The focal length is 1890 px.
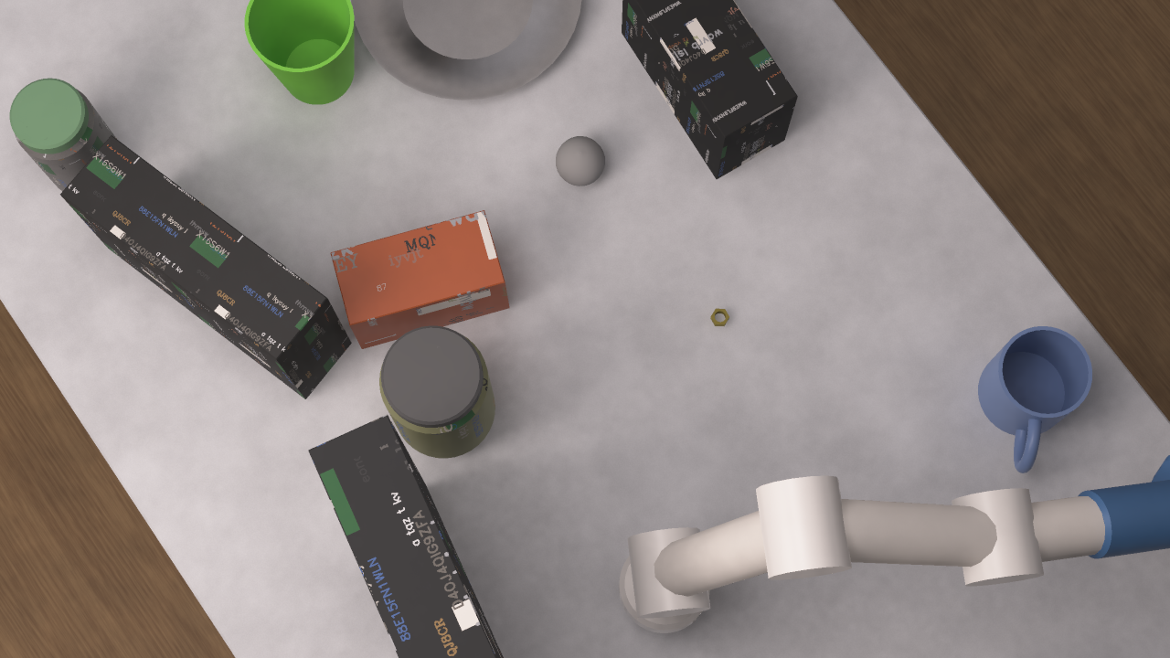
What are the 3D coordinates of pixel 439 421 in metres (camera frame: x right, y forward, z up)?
(-0.104, 1.347, -0.066)

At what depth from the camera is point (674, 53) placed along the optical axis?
1442 millimetres

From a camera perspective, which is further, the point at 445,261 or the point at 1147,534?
the point at 445,261

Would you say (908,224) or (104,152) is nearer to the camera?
(104,152)

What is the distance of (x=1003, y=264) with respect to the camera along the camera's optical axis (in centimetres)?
150.7

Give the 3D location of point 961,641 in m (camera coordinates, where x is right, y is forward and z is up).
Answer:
(0.287, 1.437, -0.238)

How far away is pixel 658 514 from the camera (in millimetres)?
1461

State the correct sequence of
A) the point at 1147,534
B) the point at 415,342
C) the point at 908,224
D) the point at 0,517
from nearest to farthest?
the point at 1147,534 < the point at 415,342 < the point at 908,224 < the point at 0,517

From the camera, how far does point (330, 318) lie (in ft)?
4.58

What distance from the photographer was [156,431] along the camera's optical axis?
4.847 feet

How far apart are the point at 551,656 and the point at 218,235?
0.40m

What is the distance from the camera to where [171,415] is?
4.858 ft

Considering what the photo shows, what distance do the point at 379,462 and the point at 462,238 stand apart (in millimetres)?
295

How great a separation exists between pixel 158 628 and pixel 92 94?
920 mm

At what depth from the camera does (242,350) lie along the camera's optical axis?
1.48 m

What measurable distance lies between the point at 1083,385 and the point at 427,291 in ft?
1.64

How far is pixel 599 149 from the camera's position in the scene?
1498 mm
